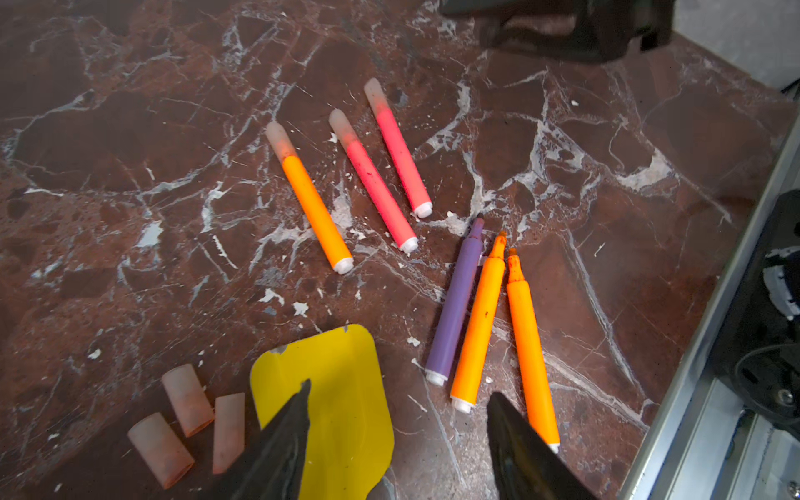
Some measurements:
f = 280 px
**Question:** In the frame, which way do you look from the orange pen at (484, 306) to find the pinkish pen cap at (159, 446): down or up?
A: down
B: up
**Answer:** A: down

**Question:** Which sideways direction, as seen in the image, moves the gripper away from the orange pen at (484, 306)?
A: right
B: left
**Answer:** B: left

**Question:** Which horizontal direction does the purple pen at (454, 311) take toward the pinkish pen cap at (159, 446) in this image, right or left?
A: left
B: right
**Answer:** A: left

